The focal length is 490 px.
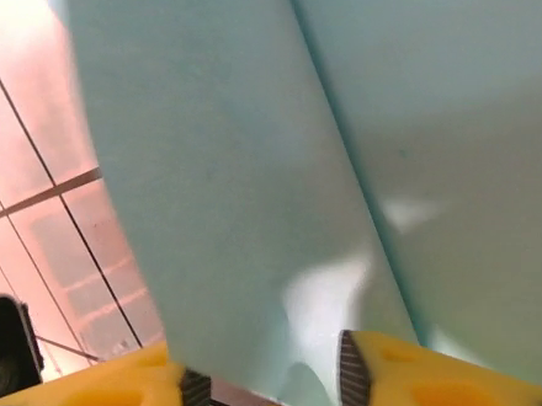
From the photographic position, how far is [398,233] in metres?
0.093

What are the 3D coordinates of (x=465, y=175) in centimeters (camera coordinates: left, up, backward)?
(-3.1, 0.4, -7.8)

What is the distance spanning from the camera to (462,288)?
8.9 centimetres

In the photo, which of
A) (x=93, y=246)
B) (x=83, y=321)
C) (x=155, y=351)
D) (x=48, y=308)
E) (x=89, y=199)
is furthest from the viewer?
(x=48, y=308)

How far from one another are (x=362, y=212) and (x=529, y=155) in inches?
1.23

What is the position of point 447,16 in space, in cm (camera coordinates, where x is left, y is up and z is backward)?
(-2.5, 2.7, -6.8)

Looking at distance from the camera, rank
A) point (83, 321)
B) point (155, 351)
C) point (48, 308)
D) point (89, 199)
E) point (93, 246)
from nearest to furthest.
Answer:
1. point (155, 351)
2. point (89, 199)
3. point (93, 246)
4. point (83, 321)
5. point (48, 308)

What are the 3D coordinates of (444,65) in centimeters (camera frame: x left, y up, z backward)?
(-2.6, 2.1, -7.2)

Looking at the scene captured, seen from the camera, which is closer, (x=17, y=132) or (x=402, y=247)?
(x=402, y=247)

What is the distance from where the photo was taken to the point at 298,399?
102 millimetres

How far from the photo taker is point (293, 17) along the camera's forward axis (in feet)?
0.273

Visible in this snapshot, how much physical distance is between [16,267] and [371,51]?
0.320 metres

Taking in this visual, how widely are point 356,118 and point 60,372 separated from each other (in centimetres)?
38.4

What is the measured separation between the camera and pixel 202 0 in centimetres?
7.9

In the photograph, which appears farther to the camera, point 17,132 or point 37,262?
point 37,262

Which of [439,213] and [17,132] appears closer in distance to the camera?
[439,213]

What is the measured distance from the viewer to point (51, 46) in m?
0.152

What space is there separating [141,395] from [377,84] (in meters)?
0.060

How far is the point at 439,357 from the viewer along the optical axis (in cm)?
7.8

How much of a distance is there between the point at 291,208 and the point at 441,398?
0.039 metres

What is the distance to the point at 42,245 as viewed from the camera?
0.261 m

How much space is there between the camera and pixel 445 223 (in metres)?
0.085
